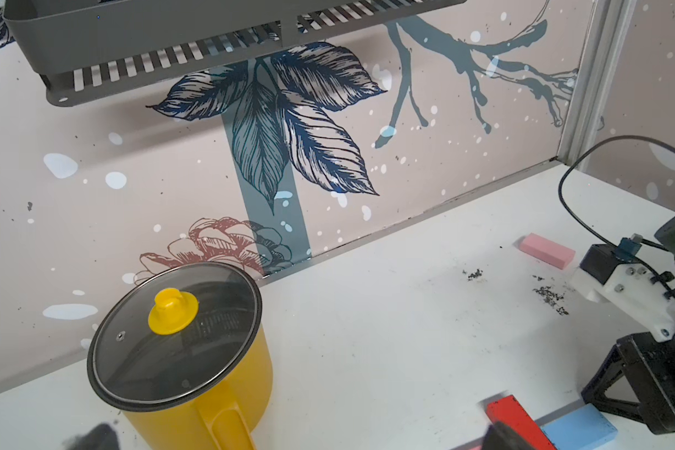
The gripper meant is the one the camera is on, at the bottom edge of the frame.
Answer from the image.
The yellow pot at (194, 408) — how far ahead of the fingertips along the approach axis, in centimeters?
15.2
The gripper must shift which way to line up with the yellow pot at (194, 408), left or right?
left
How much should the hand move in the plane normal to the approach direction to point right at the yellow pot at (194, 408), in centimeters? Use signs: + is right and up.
-8.6, -17.9
